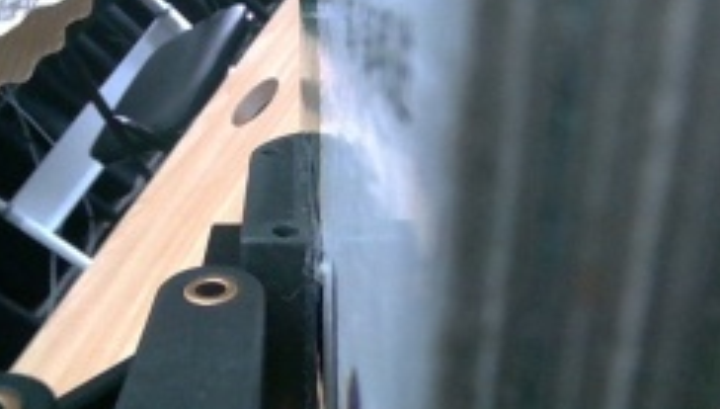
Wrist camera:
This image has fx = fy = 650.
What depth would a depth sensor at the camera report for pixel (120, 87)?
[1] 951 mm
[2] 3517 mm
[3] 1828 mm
[3]
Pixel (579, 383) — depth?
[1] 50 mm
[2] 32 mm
[1]
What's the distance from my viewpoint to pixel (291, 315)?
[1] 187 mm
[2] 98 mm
[2]
